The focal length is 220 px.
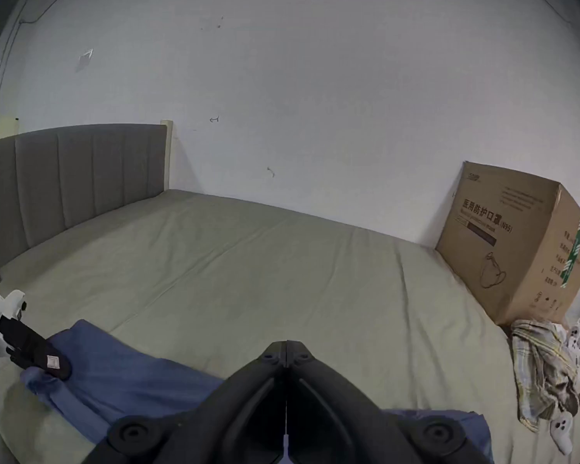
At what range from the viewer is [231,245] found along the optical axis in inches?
24.03

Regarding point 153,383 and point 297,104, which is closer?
point 153,383

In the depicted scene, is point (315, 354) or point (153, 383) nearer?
point (153, 383)

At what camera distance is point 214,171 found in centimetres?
106.2

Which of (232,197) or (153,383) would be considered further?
(232,197)

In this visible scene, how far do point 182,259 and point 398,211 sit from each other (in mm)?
954

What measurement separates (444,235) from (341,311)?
876mm

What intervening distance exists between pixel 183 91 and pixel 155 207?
0.661 metres

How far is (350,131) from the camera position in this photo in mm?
910

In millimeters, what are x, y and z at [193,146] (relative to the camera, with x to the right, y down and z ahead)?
(-495, -454, 1031)

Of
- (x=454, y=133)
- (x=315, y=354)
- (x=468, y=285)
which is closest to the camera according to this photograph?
(x=315, y=354)

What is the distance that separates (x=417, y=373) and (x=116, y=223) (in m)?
0.933

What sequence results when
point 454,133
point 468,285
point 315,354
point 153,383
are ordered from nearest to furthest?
point 153,383, point 315,354, point 468,285, point 454,133

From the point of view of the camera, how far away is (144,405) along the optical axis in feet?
0.553

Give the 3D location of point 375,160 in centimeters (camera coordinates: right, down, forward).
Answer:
(39.1, -33.3, 93.6)

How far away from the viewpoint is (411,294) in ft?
1.750

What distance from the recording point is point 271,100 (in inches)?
35.82

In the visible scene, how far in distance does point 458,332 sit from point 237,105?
1.206 meters

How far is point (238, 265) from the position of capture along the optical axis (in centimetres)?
51.9

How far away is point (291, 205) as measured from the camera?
3.492ft

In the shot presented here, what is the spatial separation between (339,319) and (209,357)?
9.98 inches

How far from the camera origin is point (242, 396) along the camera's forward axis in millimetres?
60

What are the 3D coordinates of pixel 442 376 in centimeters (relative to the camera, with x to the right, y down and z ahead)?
(28.7, 25.7, 28.2)
